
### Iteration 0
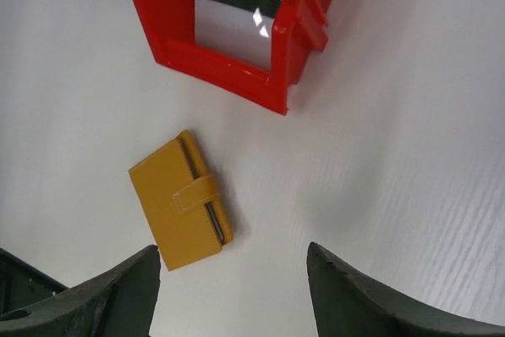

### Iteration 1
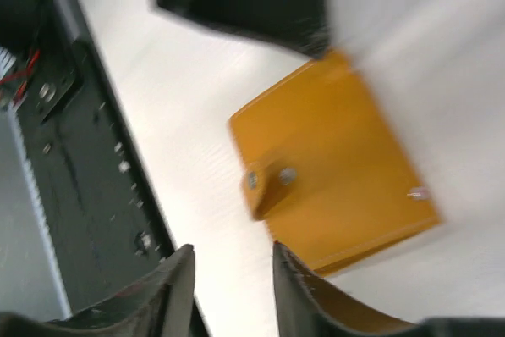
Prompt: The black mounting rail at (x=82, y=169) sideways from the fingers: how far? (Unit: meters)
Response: left 0.137

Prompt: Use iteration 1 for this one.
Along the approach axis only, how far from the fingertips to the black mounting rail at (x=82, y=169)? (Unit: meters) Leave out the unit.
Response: 0.131

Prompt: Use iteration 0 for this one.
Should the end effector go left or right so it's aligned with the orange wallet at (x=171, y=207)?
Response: left

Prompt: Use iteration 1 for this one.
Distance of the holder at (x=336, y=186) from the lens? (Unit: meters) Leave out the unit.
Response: 0.168

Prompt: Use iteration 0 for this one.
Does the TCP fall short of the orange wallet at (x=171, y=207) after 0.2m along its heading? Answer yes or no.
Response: no

